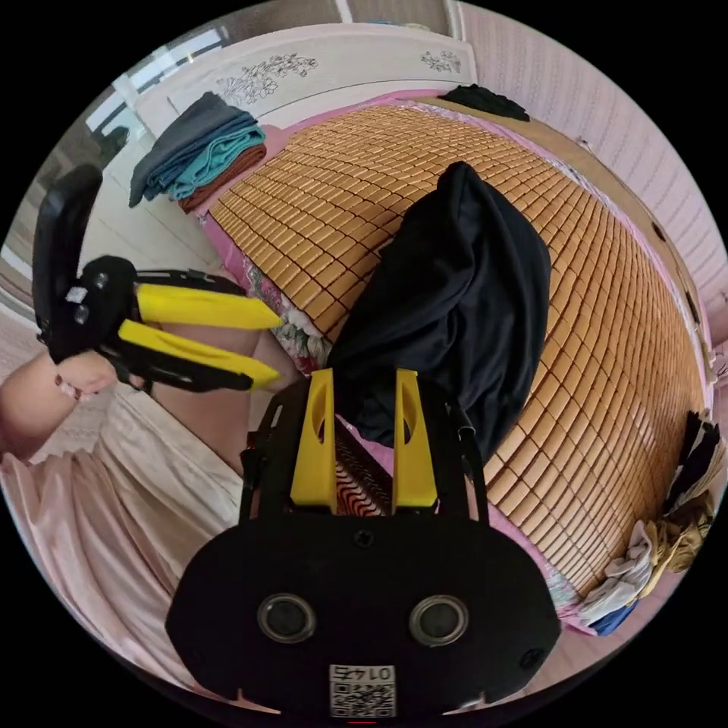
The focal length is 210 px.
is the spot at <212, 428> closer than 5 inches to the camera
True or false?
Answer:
False.
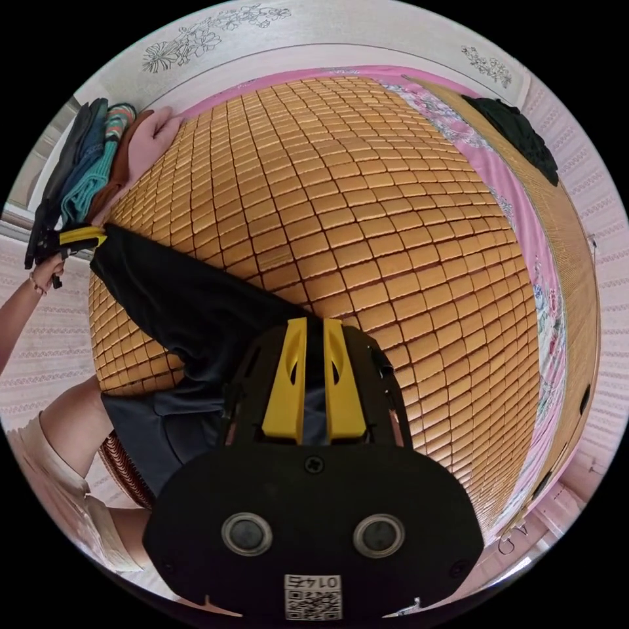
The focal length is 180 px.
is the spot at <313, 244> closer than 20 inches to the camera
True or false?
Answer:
True.
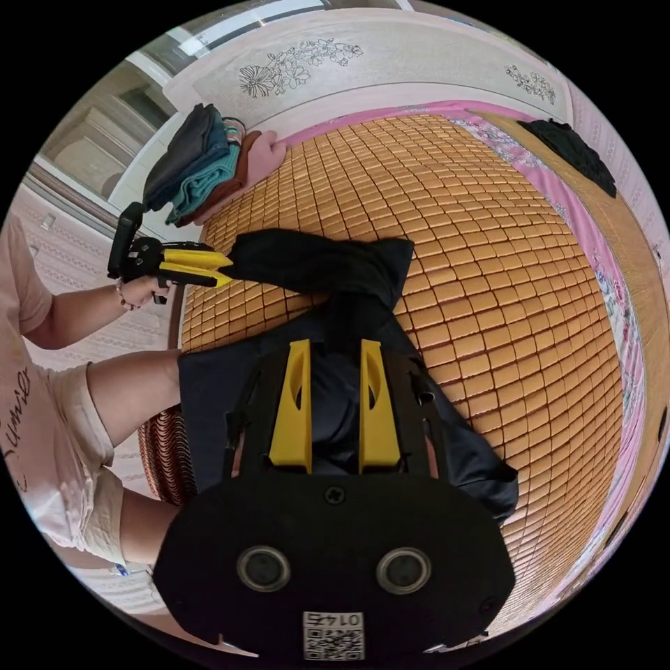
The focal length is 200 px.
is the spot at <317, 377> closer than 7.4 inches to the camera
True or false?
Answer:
False.
